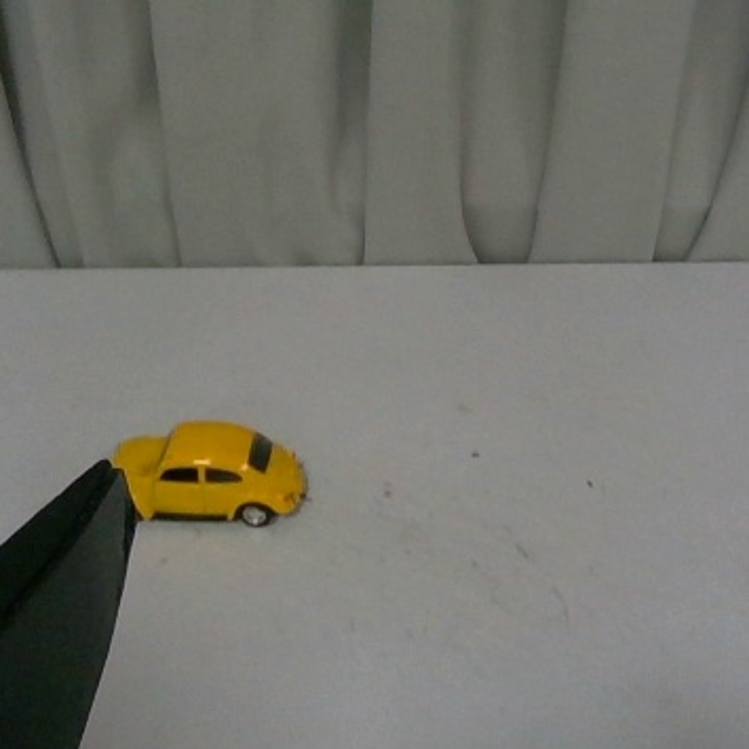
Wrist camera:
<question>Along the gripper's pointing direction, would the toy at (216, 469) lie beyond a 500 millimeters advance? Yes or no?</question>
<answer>no</answer>
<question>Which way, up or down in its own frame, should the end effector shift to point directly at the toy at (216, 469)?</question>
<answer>down</answer>
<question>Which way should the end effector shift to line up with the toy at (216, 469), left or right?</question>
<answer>left</answer>
